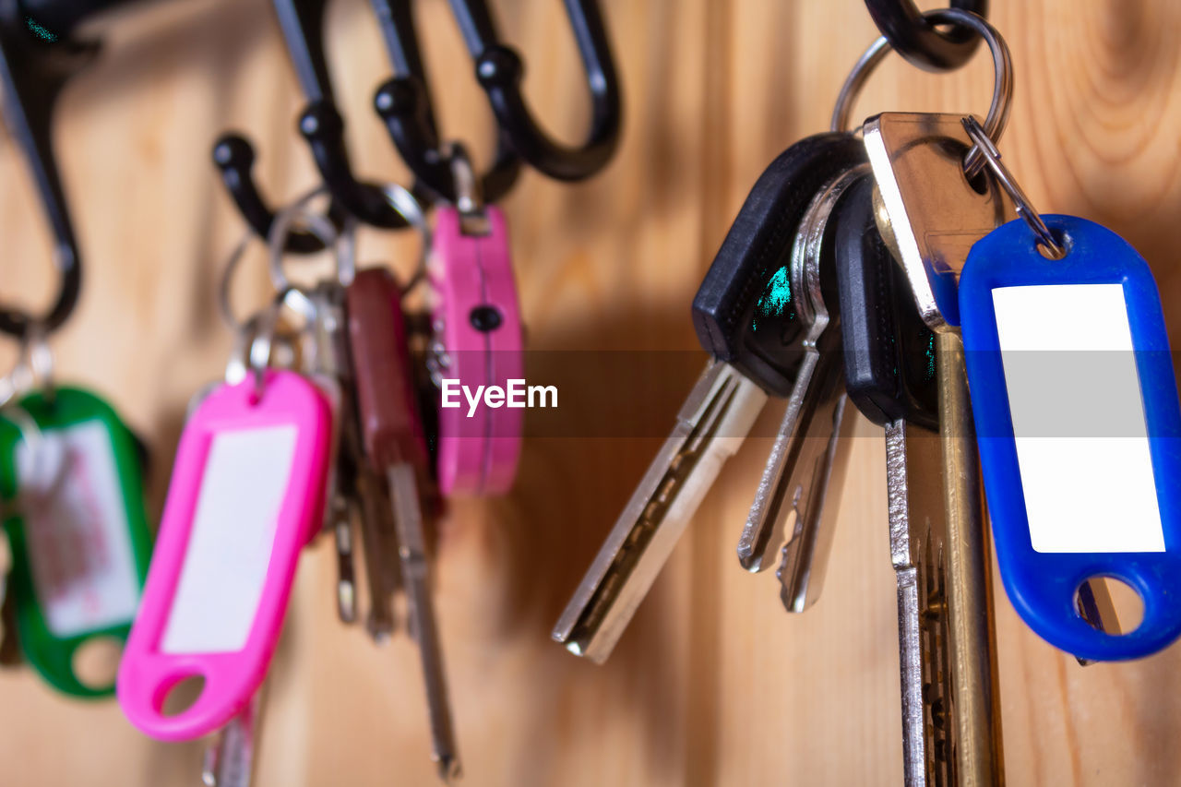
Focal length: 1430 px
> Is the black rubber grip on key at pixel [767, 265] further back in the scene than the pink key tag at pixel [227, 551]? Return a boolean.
false
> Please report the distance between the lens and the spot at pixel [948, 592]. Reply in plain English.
As far as I can tell, the spot at pixel [948, 592] is 15.2cm from the camera.
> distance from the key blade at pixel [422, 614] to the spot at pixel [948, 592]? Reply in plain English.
The real-world distance between the key blade at pixel [422, 614] and the spot at pixel [948, 592] is approximately 7.2cm.
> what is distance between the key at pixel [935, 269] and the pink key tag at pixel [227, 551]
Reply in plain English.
A string stretched from the key at pixel [935, 269] to the pink key tag at pixel [227, 551] would measure 10.5cm.
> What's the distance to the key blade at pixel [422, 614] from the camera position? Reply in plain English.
Along the camera's viewing axis, the key blade at pixel [422, 614] is 19.0cm out.
